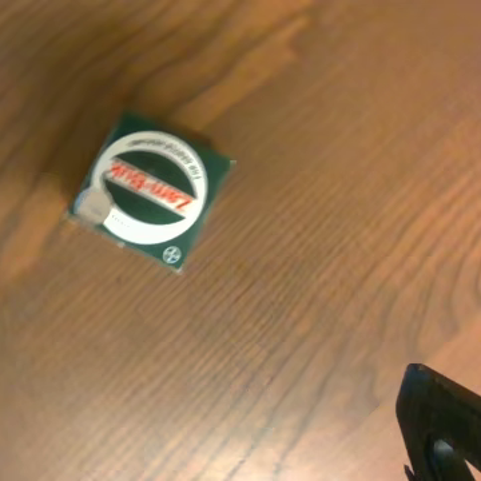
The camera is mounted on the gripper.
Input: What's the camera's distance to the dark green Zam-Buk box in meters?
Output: I'd estimate 0.212 m.
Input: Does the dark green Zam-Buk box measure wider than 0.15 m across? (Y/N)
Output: N
